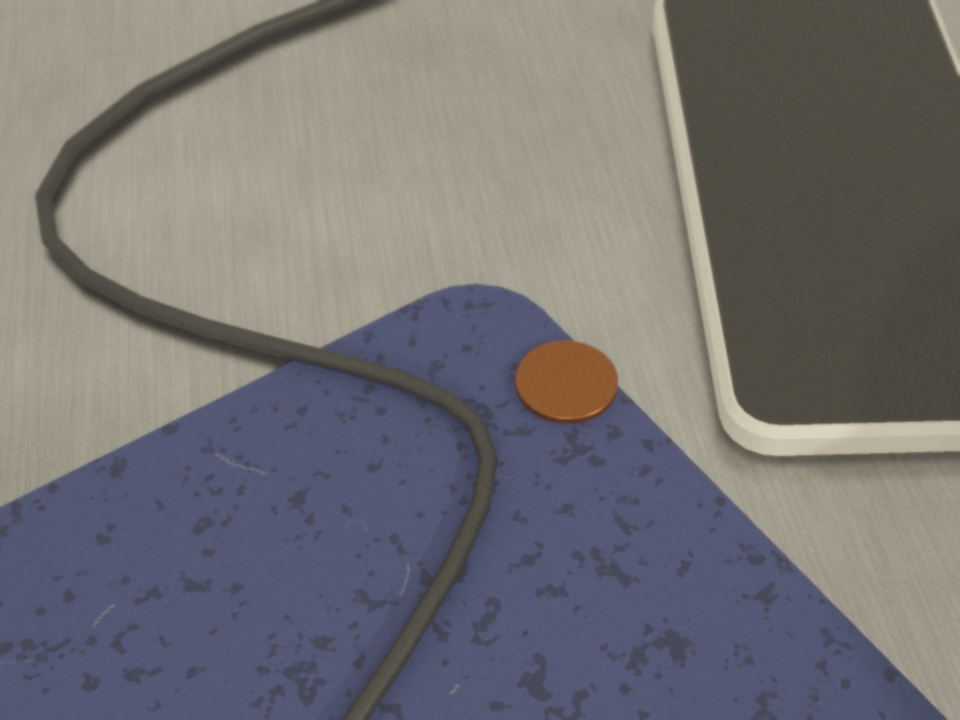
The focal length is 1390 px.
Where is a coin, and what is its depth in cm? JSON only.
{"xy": [566, 382], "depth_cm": 27.0}
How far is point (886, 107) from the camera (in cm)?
31.4
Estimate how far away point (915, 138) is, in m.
0.31
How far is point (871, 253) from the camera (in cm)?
28.4
